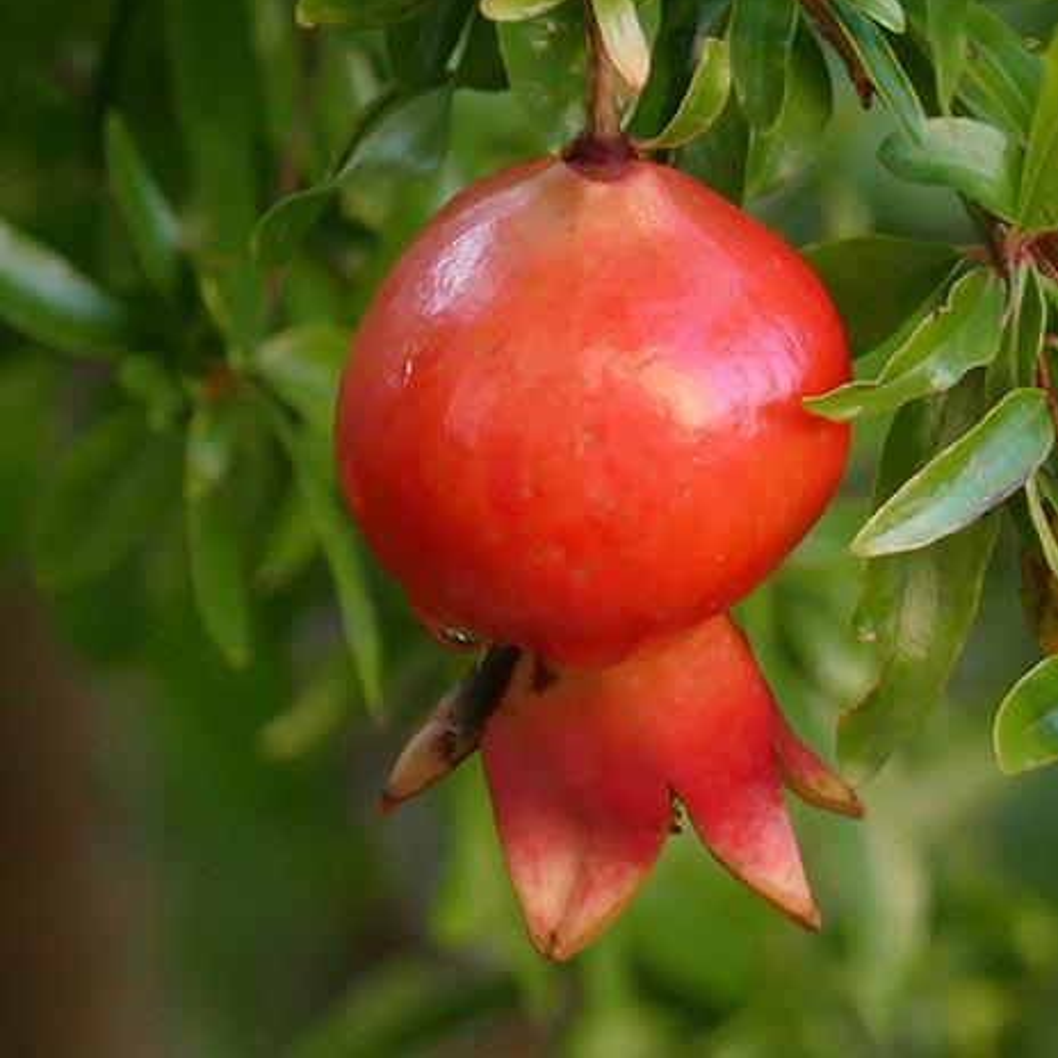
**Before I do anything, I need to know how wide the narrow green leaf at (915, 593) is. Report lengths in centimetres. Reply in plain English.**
Roughly 1.3 centimeters.

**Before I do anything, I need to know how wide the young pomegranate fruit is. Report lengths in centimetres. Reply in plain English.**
Roughly 4.8 centimeters.

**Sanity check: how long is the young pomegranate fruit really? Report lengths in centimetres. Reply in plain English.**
Estimated 7.8 centimeters.

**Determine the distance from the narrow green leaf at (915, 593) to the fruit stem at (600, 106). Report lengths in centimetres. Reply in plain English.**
Estimated: 6.9 centimeters.

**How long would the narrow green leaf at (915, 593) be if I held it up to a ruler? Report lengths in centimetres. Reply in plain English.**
Around 4.7 centimeters, longest side.

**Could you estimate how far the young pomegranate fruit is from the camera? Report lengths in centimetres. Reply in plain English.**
Maybe 42.6 centimeters.

